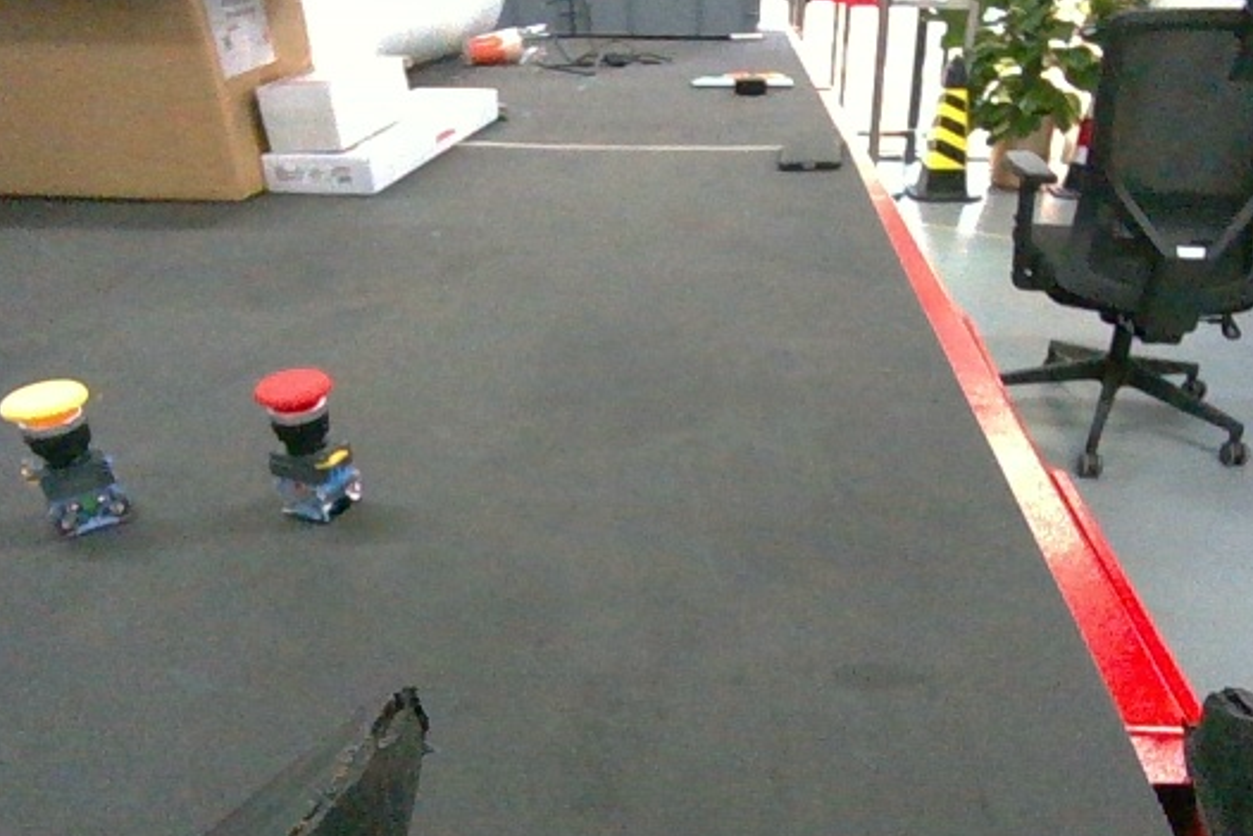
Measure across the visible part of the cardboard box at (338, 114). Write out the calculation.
Physical size ≈ 10.1 cm
Opposite edges: (327, 68), (347, 149)
Apparent size = sqrt((347 - 327)^2 + (149 - 68)^2) = 83 px
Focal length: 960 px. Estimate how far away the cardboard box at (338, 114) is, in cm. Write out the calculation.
Depth = focal length * physical size / apparent size = 960 * 10.1 / 83 = 116.8 cm
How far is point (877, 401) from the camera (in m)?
0.69
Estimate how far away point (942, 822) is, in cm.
36.1
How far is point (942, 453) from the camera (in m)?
0.62
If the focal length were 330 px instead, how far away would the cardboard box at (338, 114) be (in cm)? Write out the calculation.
Depth = focal length * physical size / apparent size = 330 * 10.1 / 83 = 40.2 cm
